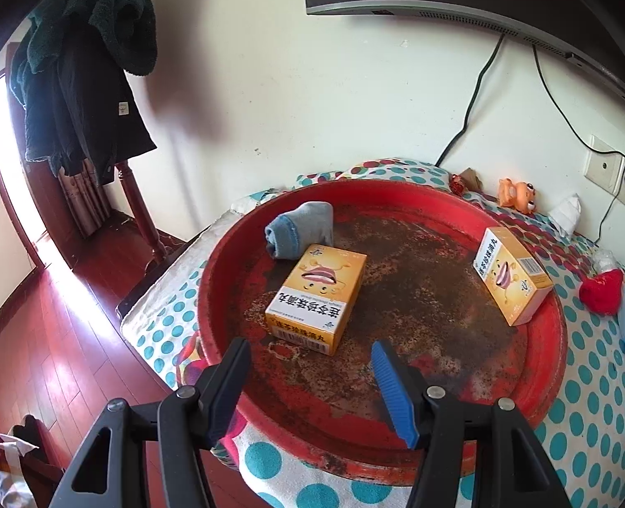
Question: How far from the camera would you say the surface at column 432, row 144 is? Measure in centimetres. Roughly is fine. Reply in plain English.
Answer: It's about 41 centimetres away.

Question: Is the surface at column 211, row 213 nearer to the camera than the surface at column 258, row 169, or the other way round? Reply in plain English.
Answer: The surface at column 258, row 169 is closest.

Question: In terms of depth, which comes first from the camera: the surface at column 469, row 294 or the surface at column 124, row 414? Reply in plain English.
Answer: The surface at column 124, row 414 is nearer the lens.

Question: How far would I have to move to get from the surface at column 258, row 169 to the surface at column 267, row 381 in a straight line? Measure in centimetres. Roughly is fine. Reply in plain English.
Answer: My estimate is 62 centimetres.

Question: I need to know if the surface at column 364, row 348 is closer than 14 centimetres to the camera. Answer yes or no.
Answer: no

Question: i need the depth for the surface at column 267, row 381
Measure in centimetres. Roughly is fine. Reply in plain English.
Answer: I'd say 16 centimetres.

Question: Find the distance between the surface at column 124, row 414 and the surface at column 432, row 144. Measure in centimetres. Roughly is fine. Reply in plain English.
Answer: It comes to 52 centimetres.

Question: Tell me the distance between the surface at column 469, row 294 and the surface at column 211, row 213. Measure in centimetres. Roughly is fine. Reply in plain English.
Answer: Roughly 93 centimetres.

